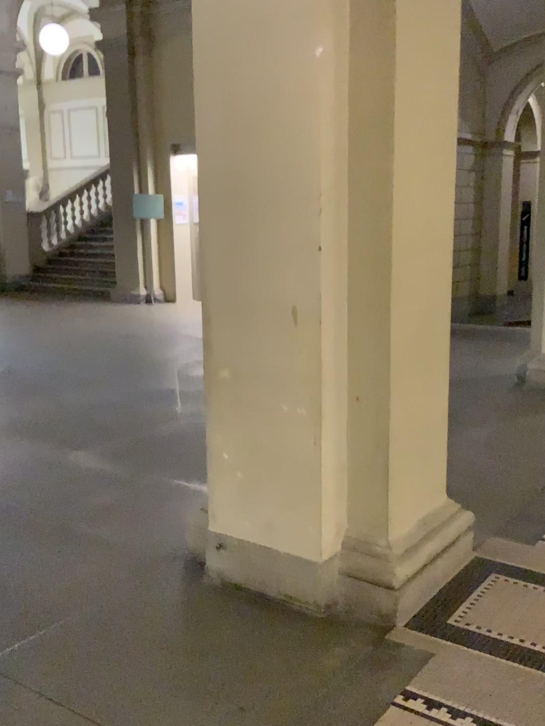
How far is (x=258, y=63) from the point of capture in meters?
2.77

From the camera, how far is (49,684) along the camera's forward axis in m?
2.59

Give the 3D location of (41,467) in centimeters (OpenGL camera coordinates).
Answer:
(-137, -62, -472)

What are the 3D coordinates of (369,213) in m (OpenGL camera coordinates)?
(0.35, 0.54, -2.85)

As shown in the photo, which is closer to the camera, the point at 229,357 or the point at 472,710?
the point at 472,710

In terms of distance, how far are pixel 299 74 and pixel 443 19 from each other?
0.65 meters

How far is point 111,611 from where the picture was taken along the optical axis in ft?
9.99

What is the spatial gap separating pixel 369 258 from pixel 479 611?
1.39 m

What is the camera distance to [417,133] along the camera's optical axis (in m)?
2.89

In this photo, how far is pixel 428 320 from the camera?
10.0 ft

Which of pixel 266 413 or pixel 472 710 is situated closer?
pixel 472 710

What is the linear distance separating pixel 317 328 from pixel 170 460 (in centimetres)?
231

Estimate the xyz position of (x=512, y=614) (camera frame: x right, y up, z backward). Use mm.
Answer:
(900, -944, -2929)

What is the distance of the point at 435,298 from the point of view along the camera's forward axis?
3068 millimetres

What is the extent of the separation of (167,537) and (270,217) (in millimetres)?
1687

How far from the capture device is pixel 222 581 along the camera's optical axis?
10.7 feet

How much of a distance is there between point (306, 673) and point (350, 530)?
64cm

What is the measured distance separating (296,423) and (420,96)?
1.29 metres

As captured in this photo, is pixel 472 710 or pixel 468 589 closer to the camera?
pixel 472 710

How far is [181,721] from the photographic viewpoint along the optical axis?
7.80 ft

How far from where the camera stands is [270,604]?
3.07m
